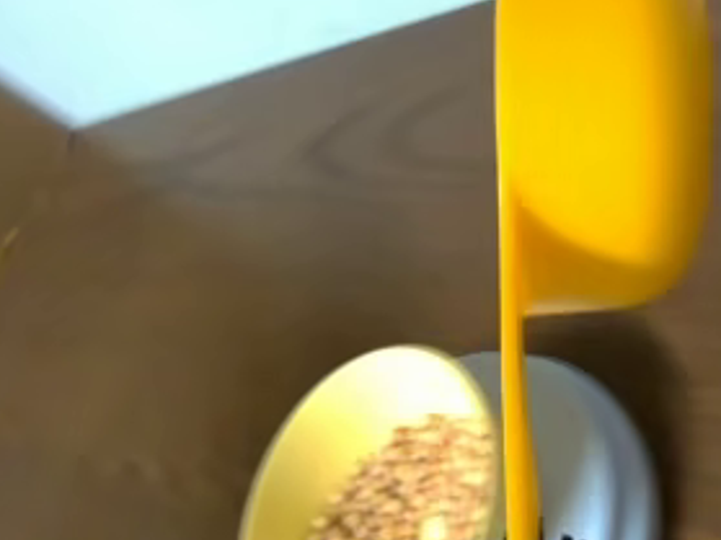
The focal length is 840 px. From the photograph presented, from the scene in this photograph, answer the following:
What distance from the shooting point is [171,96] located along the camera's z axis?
875mm

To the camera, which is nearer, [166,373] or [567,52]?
[567,52]

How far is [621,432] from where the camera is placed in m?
0.298

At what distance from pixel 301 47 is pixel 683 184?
619 millimetres

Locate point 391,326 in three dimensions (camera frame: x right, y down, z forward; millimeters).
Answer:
(18, 31, 463)

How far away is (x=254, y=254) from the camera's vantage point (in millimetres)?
611

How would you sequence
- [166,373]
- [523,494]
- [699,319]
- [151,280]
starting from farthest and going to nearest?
1. [151,280]
2. [166,373]
3. [699,319]
4. [523,494]

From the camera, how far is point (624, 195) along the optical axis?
0.110m

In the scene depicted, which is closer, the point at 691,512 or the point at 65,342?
the point at 691,512

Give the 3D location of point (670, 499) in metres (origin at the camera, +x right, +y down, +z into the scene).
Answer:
(0.115, 0.086, 0.293)

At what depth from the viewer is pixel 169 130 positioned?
840mm

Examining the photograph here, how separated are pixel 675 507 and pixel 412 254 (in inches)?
9.05

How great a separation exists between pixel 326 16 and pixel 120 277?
0.924ft

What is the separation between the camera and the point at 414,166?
0.523m

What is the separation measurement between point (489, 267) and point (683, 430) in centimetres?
15.1

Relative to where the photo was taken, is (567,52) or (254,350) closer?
(567,52)

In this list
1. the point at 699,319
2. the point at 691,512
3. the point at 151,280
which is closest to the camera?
the point at 691,512

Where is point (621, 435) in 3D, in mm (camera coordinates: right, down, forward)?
(96, 61, 297)

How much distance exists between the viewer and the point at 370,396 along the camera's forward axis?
0.331 meters

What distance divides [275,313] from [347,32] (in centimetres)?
23.4

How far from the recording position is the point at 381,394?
0.330 m

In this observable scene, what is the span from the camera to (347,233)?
21.26 inches

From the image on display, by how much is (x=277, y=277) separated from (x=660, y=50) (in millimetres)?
476
